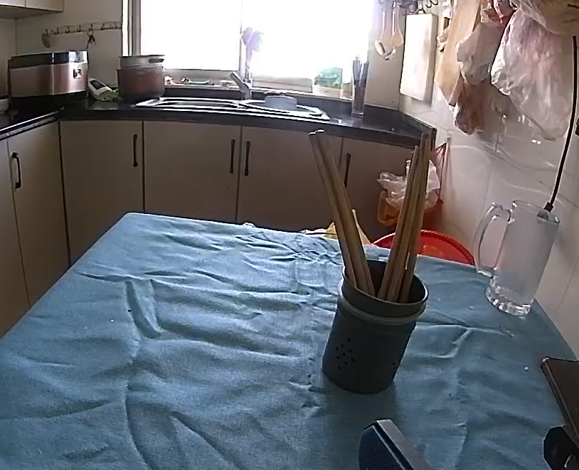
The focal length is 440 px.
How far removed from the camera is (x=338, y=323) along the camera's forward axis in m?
0.387

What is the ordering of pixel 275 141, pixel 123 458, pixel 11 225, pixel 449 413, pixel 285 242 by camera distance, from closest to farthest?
pixel 123 458 → pixel 449 413 → pixel 285 242 → pixel 11 225 → pixel 275 141

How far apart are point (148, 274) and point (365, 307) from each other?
0.294 meters

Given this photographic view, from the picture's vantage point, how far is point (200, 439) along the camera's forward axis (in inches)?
12.01

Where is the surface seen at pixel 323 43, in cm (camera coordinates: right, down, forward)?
(21.2, -94.8, 203.0)

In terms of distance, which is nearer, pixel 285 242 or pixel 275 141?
pixel 285 242

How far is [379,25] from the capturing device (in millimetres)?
1838

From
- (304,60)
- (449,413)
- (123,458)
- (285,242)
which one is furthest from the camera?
(304,60)

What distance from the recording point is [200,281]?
53.0cm

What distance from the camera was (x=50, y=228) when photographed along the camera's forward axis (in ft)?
5.127

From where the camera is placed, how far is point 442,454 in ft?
1.089

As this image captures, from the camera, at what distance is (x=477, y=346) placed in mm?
499

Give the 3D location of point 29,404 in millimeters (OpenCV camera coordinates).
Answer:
(-207, 137, 289)

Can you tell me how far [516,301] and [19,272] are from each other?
4.894 feet

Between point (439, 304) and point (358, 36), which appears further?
point (358, 36)

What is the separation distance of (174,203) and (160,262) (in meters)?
1.152

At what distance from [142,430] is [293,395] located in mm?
138

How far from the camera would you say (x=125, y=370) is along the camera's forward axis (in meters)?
0.358

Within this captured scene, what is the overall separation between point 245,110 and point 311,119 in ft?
0.798

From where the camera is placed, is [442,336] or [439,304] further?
[439,304]

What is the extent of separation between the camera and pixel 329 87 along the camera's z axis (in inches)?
81.12

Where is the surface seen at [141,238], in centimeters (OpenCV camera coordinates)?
(-21.8, 0.3, 62.3)

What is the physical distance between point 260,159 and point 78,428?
1389mm
